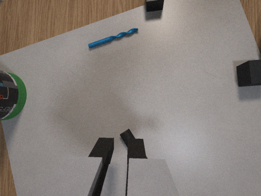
the spot at pixel (89, 100) vs the cube near (249, 73) farther	spot at pixel (89, 100)
the spot at pixel (165, 30) range from camera (m)	0.22
line length the cube near (249, 73) to the spot at pixel (165, 30) (m)	0.11
the spot at pixel (73, 39) distance to camera (m)	0.23
